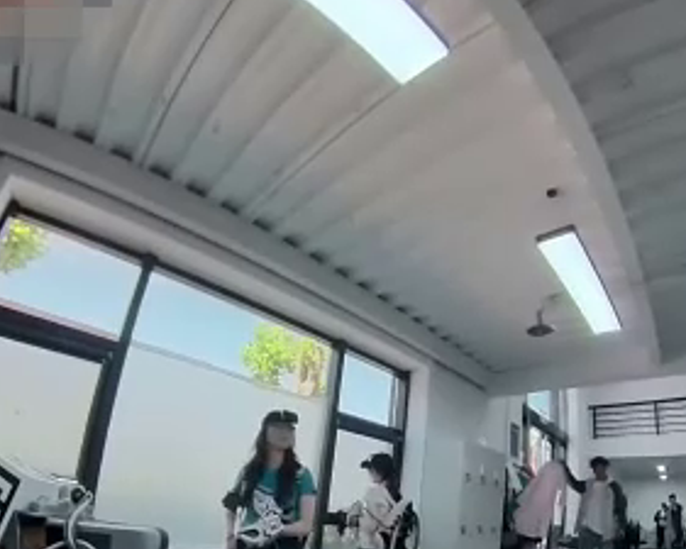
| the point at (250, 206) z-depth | 240.6cm. |
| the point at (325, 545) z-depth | 235.3cm. |
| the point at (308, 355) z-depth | 301.2cm. |
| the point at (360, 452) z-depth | 297.3cm. |
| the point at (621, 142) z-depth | 161.5cm. |
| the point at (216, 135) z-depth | 195.6cm. |
